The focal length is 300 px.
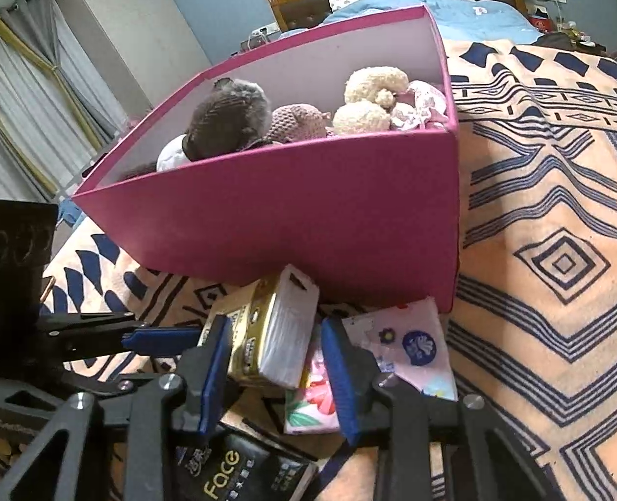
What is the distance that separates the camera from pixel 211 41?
2148mm

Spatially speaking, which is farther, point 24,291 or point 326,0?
point 326,0

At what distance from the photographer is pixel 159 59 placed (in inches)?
74.88

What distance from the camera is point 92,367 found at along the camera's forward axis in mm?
205

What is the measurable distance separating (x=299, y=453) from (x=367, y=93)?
0.876 ft

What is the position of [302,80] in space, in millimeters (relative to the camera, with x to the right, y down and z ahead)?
(-3, -189, 298)

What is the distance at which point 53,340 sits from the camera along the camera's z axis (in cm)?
12.2

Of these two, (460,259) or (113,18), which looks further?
(113,18)

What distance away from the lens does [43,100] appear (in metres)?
1.45

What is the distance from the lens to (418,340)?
11.7 centimetres

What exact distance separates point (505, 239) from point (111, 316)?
26.1 cm

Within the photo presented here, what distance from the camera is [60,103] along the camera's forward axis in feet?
5.16

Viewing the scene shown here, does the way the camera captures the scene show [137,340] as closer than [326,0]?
Yes

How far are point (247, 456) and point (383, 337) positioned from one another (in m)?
0.08

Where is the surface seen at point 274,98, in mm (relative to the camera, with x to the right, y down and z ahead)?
(-38, -183, 330)

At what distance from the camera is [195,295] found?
0.727 feet

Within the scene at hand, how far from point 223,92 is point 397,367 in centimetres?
21.1
